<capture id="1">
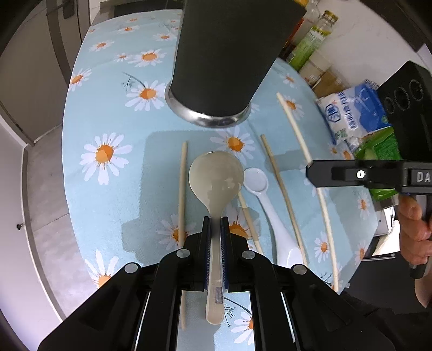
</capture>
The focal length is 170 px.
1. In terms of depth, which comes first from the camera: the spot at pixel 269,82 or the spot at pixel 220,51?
spot at pixel 220,51
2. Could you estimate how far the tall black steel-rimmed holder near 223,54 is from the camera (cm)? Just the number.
10.9
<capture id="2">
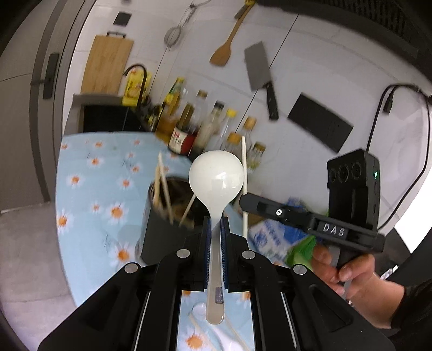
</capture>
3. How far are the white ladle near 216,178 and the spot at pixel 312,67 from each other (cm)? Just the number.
47.3
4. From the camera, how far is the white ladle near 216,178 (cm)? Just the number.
11.9
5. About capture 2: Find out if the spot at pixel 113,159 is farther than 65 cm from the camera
nope
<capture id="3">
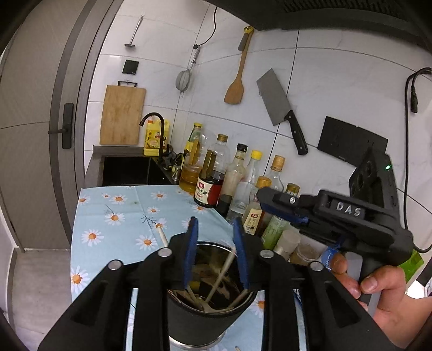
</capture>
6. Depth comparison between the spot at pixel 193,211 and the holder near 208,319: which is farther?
spot at pixel 193,211
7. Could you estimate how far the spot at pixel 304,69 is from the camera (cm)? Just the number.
35.2
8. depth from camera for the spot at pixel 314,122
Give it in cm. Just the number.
36.1
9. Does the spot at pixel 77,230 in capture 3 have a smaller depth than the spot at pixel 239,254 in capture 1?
nope
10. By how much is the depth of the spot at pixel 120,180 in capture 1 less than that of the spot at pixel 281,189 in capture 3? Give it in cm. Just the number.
26.0
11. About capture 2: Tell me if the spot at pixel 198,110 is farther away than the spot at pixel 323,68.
yep
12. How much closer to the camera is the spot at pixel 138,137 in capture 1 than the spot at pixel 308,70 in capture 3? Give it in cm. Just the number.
17.9
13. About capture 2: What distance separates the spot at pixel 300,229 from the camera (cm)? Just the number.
12.5
